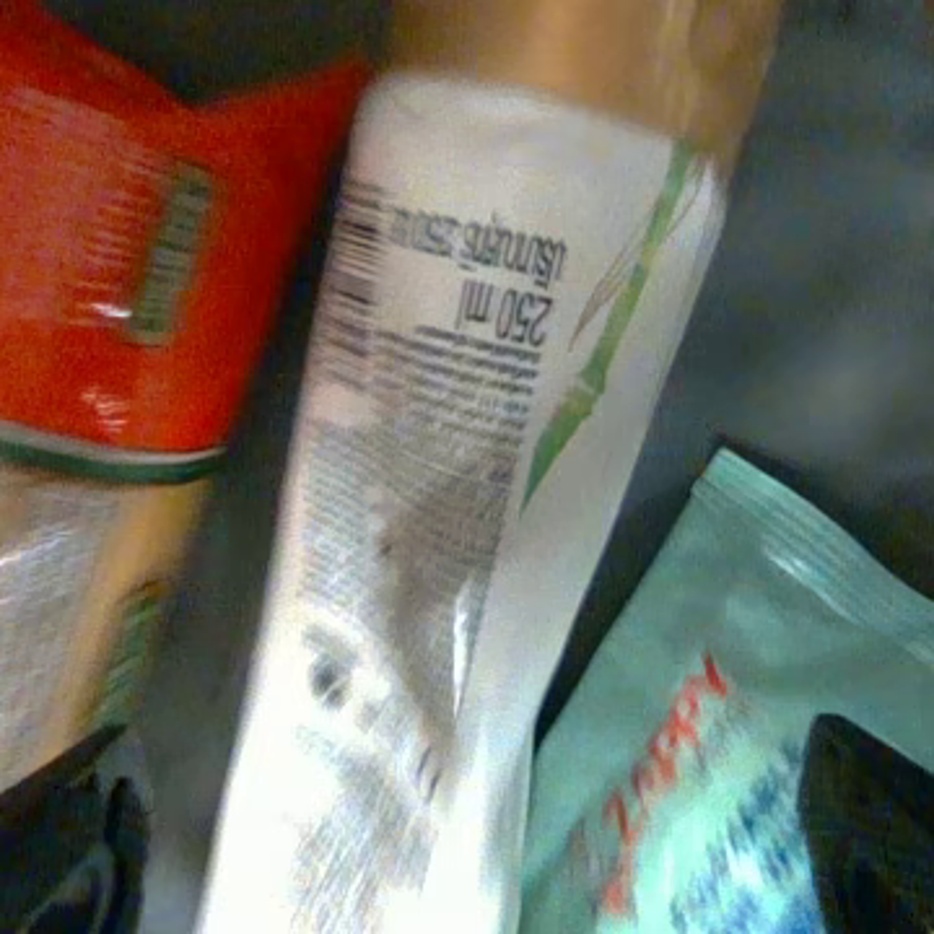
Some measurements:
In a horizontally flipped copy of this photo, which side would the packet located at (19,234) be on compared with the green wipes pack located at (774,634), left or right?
right
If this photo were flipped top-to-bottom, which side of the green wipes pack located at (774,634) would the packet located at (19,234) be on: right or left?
left
